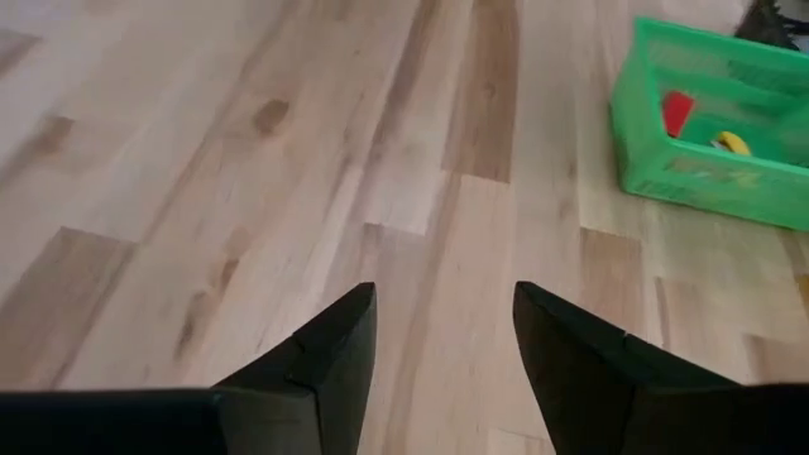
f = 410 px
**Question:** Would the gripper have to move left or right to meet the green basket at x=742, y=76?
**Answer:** right

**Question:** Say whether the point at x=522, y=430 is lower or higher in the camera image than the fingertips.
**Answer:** lower

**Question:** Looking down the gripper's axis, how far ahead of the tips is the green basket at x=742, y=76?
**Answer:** approximately 0.200 m

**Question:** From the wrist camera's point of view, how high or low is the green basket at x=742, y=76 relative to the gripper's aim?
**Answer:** up: 0.056 m

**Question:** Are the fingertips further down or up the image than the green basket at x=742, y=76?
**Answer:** down

